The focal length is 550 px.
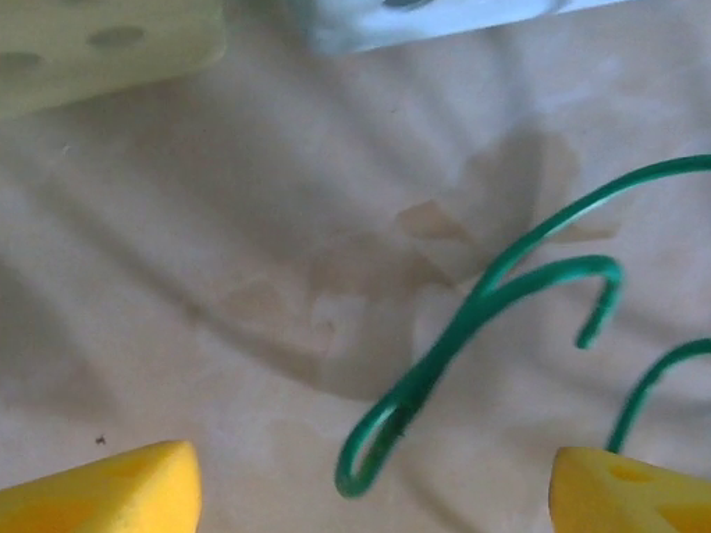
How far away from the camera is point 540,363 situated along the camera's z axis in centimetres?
10.9

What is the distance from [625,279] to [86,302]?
4.15 inches

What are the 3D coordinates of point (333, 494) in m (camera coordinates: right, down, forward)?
(-0.004, 0.044, 0.104)

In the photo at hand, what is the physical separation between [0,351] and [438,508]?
8.6 cm

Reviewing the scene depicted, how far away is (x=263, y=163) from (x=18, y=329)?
5.3 centimetres

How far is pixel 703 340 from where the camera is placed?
0.114 metres

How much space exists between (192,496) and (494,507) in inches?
2.29

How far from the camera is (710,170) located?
11.5 cm

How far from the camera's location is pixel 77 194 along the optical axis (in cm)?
9.9

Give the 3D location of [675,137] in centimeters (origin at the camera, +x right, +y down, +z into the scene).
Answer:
(6.8, -2.8, 11.4)

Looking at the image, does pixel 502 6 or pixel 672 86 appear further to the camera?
pixel 672 86

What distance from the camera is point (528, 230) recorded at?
0.110m

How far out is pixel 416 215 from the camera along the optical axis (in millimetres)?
107

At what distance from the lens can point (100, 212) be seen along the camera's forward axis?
0.100 m

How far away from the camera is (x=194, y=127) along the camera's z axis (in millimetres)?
102

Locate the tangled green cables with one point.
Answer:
[491, 304]
